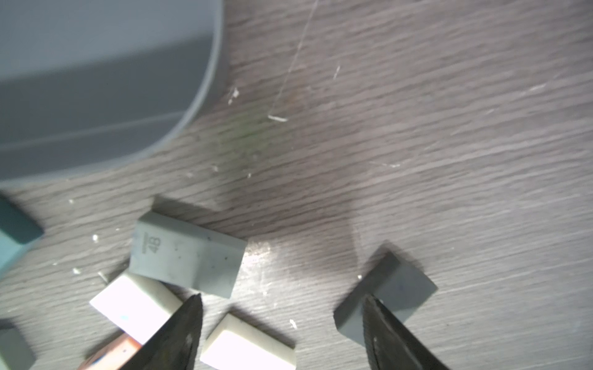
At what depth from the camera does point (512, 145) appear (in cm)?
8.4

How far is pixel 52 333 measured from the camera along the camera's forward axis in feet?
0.361

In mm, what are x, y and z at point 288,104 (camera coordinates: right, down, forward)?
(0, -29, 79)

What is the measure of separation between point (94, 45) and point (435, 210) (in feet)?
0.466

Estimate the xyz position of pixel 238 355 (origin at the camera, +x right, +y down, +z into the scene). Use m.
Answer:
(-0.024, 0.081, 0.106)

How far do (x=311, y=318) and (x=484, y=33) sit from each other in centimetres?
13.3

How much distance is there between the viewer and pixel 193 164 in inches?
3.34

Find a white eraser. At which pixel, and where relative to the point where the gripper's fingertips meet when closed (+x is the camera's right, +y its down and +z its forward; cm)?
[248, 347], offset (-2.0, 2.5, 1.0)

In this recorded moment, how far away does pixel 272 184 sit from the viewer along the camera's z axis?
0.088 meters

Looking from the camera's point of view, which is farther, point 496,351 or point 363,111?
point 496,351

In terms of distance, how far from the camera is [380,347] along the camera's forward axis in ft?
0.239

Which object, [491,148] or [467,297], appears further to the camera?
[467,297]

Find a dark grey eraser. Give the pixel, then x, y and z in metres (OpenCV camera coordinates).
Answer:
[394, 295], at (0.051, 0.048, 0.097)

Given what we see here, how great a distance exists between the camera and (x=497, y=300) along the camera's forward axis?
107 mm

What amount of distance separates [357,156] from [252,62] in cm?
5.2

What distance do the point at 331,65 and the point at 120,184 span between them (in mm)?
95

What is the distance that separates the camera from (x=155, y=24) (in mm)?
68

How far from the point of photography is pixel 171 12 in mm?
67

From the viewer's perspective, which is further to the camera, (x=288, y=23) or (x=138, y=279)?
(x=138, y=279)
